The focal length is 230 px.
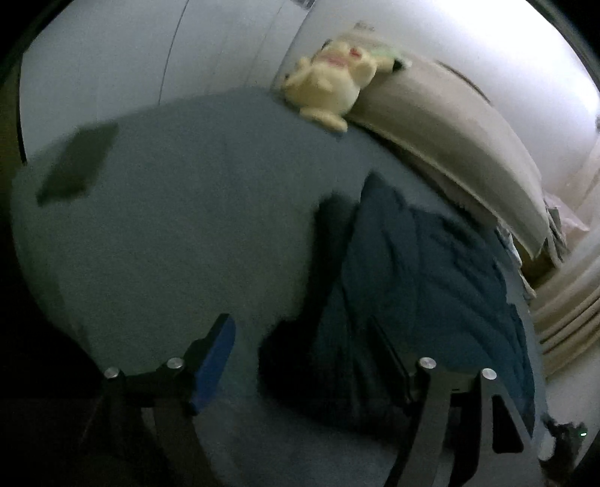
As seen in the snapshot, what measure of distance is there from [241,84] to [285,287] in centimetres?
170.5

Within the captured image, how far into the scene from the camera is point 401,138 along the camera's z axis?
0.591 metres

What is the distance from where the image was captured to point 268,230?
0.722 ft

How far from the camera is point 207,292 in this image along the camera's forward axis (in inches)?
6.18

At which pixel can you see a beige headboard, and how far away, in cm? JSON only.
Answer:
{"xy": [449, 123], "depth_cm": 50.0}

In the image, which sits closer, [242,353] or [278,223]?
[242,353]

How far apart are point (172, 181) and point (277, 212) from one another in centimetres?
11.8

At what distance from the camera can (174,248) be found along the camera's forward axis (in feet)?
0.538

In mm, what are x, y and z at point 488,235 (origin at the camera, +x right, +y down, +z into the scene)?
(829, -90, 760)

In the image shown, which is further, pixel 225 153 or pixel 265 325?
pixel 225 153

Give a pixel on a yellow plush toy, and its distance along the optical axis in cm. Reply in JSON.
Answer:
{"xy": [329, 86], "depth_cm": 41.2}

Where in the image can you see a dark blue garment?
(419, 269)

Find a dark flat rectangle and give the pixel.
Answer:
(78, 161)

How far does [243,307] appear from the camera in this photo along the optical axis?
6.41 inches

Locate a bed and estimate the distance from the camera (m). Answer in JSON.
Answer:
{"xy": [158, 232], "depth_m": 0.164}

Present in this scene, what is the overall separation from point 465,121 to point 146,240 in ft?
2.713

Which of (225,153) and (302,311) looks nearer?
(302,311)

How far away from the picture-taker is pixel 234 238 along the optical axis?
0.196 meters

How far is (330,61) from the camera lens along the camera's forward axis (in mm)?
411

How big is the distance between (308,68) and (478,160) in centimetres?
56.7

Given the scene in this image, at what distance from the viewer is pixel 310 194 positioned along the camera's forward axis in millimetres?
287

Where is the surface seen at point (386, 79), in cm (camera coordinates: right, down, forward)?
(26.2, -53.1, 50.8)
